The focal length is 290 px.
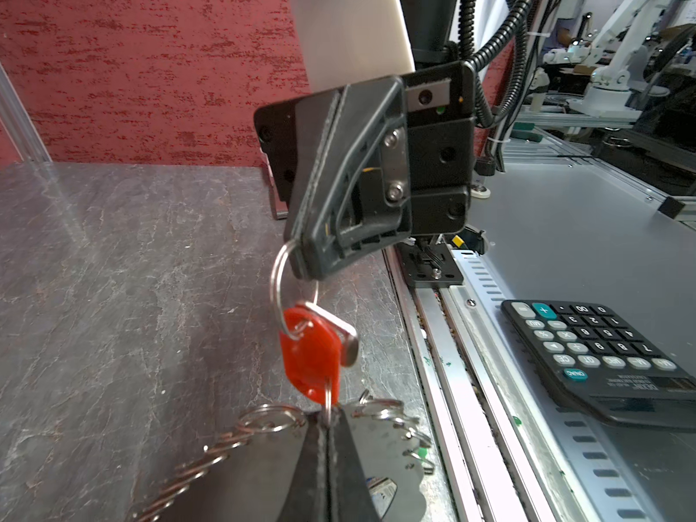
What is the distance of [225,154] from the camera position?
0.650 metres

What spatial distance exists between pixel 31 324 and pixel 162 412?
0.185m

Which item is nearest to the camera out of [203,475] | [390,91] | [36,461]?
[203,475]

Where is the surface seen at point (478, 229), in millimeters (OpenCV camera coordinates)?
(200, -45, 472)

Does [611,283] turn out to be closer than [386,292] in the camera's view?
No

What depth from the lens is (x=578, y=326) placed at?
307mm

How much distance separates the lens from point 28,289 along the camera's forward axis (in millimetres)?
310

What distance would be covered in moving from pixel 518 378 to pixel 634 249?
341 mm

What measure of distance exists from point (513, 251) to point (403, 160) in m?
0.373

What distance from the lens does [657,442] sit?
250mm

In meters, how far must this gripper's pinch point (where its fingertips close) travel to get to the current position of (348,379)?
0.178

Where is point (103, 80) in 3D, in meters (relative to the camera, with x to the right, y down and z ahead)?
(-0.487, -0.336, 0.547)

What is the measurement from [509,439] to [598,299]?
0.232 meters

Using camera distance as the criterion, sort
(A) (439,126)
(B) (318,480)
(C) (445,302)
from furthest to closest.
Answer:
(C) (445,302) → (A) (439,126) → (B) (318,480)

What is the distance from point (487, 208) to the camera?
529 mm

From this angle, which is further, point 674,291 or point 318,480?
point 674,291

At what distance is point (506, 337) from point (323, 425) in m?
0.288

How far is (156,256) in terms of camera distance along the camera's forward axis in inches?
14.52

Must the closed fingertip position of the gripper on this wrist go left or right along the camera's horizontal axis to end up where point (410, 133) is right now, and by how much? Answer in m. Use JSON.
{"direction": "right", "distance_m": 0.036}

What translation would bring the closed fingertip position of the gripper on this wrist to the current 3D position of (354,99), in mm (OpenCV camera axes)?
(10, -108, 19)

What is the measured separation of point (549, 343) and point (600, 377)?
0.129ft

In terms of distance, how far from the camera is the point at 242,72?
563 millimetres

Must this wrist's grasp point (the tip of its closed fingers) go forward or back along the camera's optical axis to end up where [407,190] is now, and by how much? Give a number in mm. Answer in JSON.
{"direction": "forward", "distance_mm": 41}

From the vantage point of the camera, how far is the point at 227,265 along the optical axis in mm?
368

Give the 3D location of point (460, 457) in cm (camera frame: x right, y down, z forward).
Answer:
(8.3, 13.8, 22.9)

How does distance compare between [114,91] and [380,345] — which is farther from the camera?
[114,91]

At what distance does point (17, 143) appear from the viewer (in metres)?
0.568
